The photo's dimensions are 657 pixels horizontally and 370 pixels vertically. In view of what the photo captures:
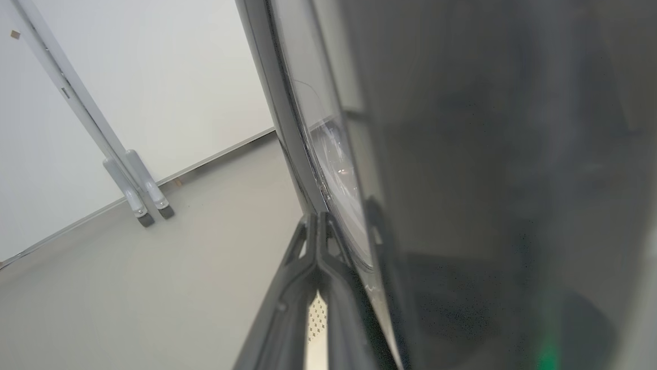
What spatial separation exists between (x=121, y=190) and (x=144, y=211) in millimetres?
149

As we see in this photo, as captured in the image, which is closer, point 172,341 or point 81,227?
point 172,341

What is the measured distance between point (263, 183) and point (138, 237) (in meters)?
0.450

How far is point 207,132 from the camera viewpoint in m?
1.146

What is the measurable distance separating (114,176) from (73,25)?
49.7cm

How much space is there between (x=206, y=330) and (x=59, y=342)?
37.4 cm

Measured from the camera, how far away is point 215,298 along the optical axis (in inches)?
25.72

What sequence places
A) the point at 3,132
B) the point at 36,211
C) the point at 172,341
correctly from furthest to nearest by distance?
1. the point at 36,211
2. the point at 3,132
3. the point at 172,341

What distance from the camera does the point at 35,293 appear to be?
2.477ft

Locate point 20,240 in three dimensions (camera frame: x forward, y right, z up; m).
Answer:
(0.931, -1.115, -0.203)

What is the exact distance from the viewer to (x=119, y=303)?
2.234 feet

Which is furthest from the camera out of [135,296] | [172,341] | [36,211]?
[36,211]

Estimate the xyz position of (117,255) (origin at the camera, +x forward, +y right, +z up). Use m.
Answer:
(0.840, -0.660, -0.220)

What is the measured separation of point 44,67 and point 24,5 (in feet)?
0.567

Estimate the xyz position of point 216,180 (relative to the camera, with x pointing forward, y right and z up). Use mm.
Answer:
(1121, -457, 18)

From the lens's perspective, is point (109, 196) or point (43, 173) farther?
point (109, 196)

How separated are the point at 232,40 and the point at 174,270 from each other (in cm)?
86.7

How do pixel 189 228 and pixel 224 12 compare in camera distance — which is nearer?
pixel 189 228

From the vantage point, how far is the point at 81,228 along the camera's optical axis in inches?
39.50

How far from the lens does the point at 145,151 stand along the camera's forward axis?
1025 mm

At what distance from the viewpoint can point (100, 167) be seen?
3.285ft

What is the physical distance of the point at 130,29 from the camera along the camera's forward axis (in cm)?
87.1

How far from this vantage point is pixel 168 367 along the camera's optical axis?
0.533 m
